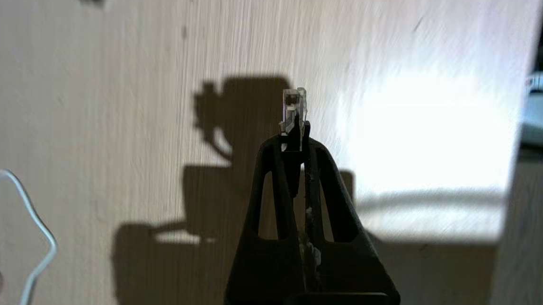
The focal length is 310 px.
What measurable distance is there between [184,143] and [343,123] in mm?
125

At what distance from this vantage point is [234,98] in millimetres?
234

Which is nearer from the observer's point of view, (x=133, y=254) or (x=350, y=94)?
(x=350, y=94)

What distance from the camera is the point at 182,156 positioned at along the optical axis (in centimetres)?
24.9

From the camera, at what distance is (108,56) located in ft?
0.837

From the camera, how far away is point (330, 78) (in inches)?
8.52

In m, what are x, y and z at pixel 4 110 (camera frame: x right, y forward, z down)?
(-0.216, 0.245, -0.034)

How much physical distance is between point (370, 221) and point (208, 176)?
126mm

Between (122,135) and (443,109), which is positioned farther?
(122,135)

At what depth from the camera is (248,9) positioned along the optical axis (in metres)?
0.228

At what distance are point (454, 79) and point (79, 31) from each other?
281mm

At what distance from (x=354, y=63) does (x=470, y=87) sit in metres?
0.073

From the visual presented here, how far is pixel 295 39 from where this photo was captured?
0.221 metres

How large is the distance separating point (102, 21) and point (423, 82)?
25.1 cm

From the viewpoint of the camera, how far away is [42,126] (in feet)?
0.829

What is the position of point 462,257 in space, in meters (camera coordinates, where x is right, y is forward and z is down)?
(0.122, 0.195, 0.067)

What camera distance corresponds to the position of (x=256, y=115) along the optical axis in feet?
0.757

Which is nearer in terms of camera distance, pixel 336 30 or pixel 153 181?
pixel 336 30

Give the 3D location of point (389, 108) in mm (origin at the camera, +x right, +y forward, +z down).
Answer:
(79, 209, -29)

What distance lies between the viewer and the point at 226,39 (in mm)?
234

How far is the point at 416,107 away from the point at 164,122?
18.9cm
